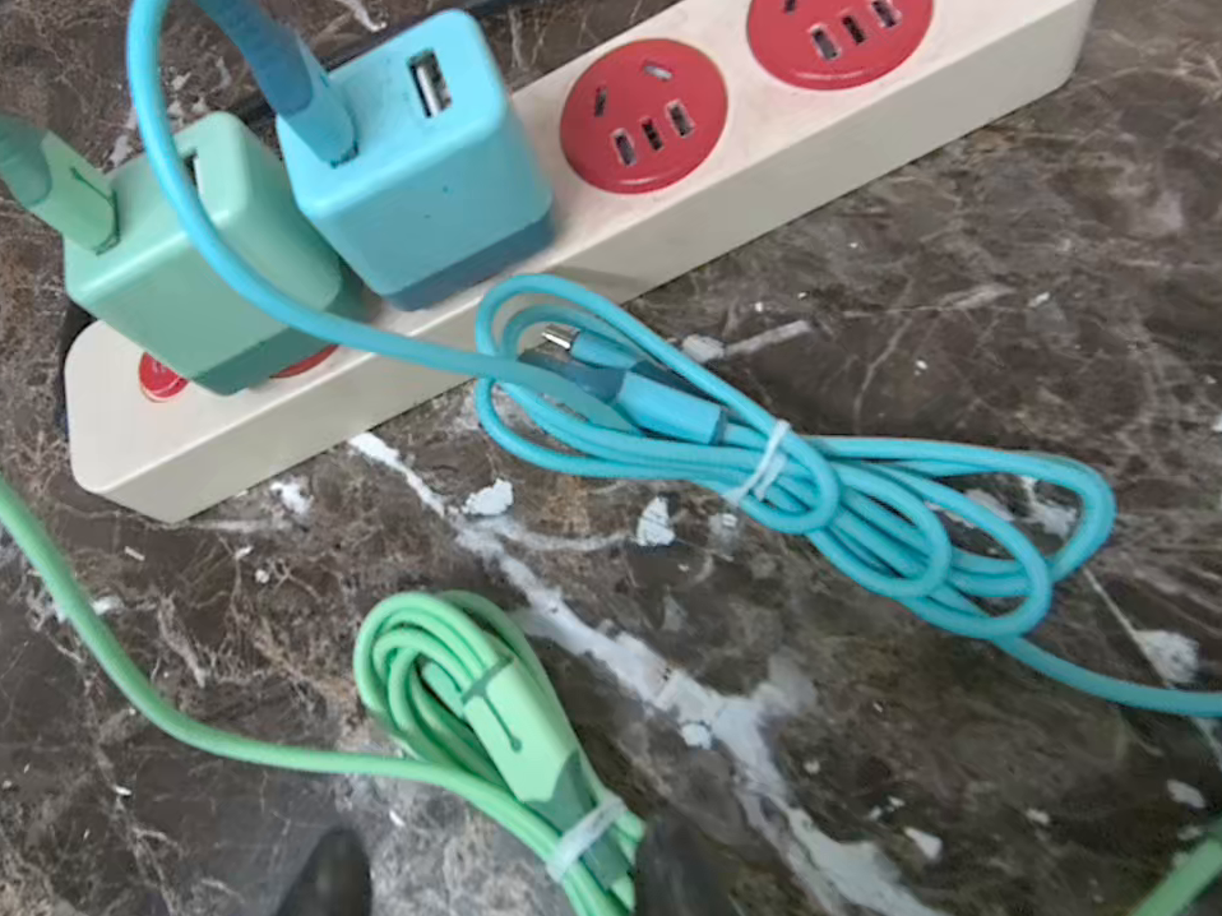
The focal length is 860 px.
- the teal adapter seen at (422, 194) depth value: 0.153 meters.
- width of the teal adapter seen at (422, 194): 0.039 meters.
